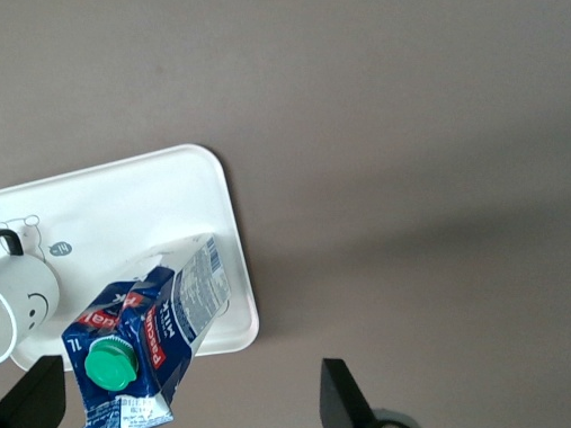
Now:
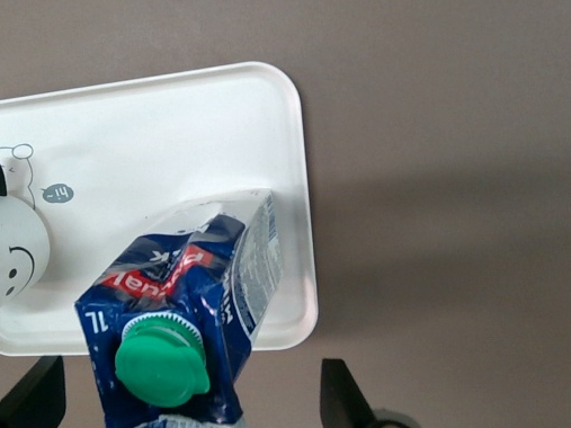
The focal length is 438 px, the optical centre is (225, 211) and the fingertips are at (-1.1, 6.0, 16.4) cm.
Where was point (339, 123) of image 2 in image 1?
[255, 180]
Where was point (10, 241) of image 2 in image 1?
[28, 290]
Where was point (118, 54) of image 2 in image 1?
[92, 145]
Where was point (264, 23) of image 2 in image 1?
[191, 114]
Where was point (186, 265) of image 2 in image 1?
[124, 306]
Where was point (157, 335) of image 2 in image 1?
[104, 350]
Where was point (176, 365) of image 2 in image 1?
[116, 366]
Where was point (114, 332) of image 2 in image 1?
[85, 350]
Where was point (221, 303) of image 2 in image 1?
[158, 325]
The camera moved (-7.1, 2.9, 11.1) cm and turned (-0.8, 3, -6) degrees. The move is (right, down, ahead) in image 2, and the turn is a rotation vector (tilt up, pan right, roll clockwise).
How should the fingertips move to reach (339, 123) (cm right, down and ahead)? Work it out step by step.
Match in image 1: (255, 180)
Lens distortion: small
With the camera's turn undone = (255, 180) rotated by (0.8, -3, 6) degrees = (235, 176)
Parallax in x = 235 - 339 = -104 px
Pixels from centre = 235 - 225 = 10 px
Depth = (focal length * move right - pixels from centre * move ahead) / parallax = (438 * (-7.1) - 10 * 11.1) / (-104) = (-3109.8 - 111) / (-104) = -3220.8 / (-104) = 31.0 cm
Right of the camera = (x - centre x) * depth / focal length = (339 - 225) * 31.0 / 438 = 8.1 cm
Down from the camera = (y - centre y) * depth / focal length = (123 - 211) * 31.0 / 438 = -6.2 cm
Offset = (right, down, depth) - fingertips = (8.1, -6.2, 31.0) - (-1.1, 6.0, 16.4) = (9.2, -12.2, 14.6) cm
If I closed now, would that point be between the fingertips? no
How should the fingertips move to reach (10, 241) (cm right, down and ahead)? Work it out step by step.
Match in image 1: (28, 290)
Lens distortion: small
With the camera's turn undone = (28, 290) rotated by (0.8, -3, 6) degrees = (-7, 263)
Parallax in y = 263 - 241 = 22 px
Pixels from centre = 263 - 211 = 52 px
Depth = (focal length * move down - pixels from centre * move ahead) / parallax = (438 * 2.9 - 52 * 11.1) / 22 = (1270.2 - 577.2) / 22 = 693 / 22 = 31.5 cm
Right of the camera = (x - centre x) * depth / focal length = (10 - 225) * 31.5 / 438 = -15.5 cm
Down from the camera = (y - centre y) * depth / focal length = (241 - 211) * 31.5 / 438 = 2.2 cm
Offset = (right, down, depth) - fingertips = (-15.5, 2.2, 31.5) - (-1.1, 6.0, 16.4) = (-14.4, -3.8, 15.1) cm
If I closed now, would that point be between the fingertips? no
